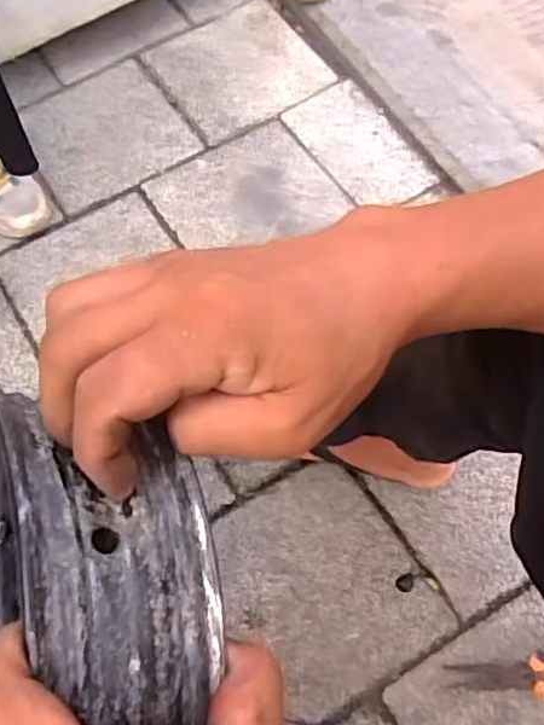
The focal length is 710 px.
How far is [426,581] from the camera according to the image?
814mm

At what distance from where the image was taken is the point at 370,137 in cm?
109.8

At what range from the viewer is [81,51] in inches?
45.60

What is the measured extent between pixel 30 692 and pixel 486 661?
0.677 m

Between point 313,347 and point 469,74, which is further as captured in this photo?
point 469,74

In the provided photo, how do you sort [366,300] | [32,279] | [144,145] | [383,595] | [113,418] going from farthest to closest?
[144,145], [32,279], [383,595], [366,300], [113,418]

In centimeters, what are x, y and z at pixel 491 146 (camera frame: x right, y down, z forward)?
(30.9, -30.6, 105.4)

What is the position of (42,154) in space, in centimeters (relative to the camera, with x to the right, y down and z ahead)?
(-35.0, -31.8, 106.9)

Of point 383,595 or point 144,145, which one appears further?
point 144,145

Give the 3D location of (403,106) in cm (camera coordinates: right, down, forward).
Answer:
(19.4, -38.3, 110.1)

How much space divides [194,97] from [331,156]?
246 mm

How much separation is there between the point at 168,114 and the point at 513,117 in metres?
0.521

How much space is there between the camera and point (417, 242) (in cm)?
30.4

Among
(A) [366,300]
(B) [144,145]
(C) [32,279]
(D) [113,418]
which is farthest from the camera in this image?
(B) [144,145]

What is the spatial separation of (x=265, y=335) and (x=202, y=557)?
0.282 ft

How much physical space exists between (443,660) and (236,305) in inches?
25.64

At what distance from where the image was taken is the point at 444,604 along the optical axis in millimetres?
801

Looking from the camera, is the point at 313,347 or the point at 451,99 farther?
the point at 451,99

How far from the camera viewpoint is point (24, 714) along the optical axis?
0.655 ft

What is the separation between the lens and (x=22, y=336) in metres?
0.941

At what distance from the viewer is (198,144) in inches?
43.40

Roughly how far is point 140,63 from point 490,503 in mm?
868

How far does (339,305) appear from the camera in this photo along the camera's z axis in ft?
0.885
